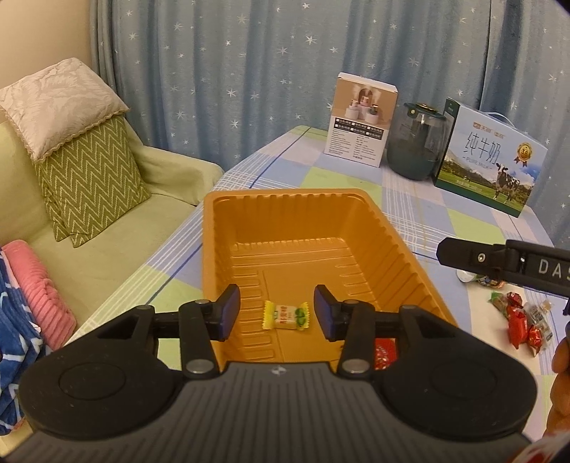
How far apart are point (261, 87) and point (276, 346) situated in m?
0.80

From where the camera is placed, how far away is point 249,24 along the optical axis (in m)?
0.65

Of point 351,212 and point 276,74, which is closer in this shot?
point 351,212

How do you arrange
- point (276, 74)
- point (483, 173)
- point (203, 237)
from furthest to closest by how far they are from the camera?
point (276, 74) > point (483, 173) > point (203, 237)

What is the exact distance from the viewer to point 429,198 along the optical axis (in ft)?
1.61

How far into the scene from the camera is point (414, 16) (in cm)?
51.5

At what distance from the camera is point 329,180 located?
49.6 cm

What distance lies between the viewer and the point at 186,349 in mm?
66

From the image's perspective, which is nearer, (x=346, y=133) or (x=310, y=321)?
(x=310, y=321)

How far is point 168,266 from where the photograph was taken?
0.30 meters

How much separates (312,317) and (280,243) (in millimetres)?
117

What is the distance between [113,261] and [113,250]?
5.2cm

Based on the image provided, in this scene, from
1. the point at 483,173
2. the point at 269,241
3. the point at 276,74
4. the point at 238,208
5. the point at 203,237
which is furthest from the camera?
the point at 276,74

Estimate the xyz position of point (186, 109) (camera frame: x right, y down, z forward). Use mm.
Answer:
(-367, -464, 944)

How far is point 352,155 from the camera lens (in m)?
0.58

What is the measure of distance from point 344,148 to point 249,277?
1.325 feet

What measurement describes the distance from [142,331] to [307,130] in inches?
28.65

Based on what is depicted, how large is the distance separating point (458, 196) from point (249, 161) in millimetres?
485

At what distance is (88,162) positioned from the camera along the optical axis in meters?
0.71

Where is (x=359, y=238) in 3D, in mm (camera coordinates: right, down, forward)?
(106, 16, 339)

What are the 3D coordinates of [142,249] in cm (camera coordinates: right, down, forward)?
(-42.6, 7.3, 75.8)

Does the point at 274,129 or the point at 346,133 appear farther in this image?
the point at 274,129

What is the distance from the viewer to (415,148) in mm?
506
